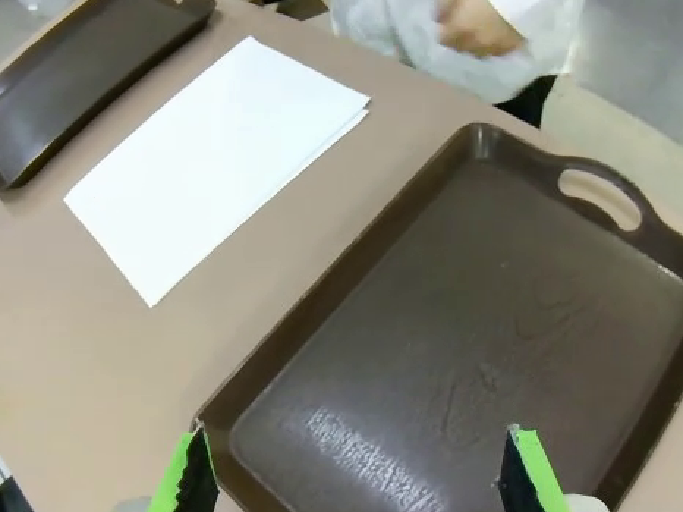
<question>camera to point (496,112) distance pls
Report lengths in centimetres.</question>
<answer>52.4 centimetres, roughly.</answer>
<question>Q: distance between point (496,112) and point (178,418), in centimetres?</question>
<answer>approx 42.8 centimetres</answer>
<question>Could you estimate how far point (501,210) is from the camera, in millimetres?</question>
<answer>The depth is 456 millimetres.</answer>
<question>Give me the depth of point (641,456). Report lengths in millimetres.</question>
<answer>Roughly 318 millimetres.</answer>
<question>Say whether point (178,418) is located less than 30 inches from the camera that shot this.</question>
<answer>yes</answer>
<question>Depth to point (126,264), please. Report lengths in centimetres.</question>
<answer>Depth: 50.4 centimetres.</answer>
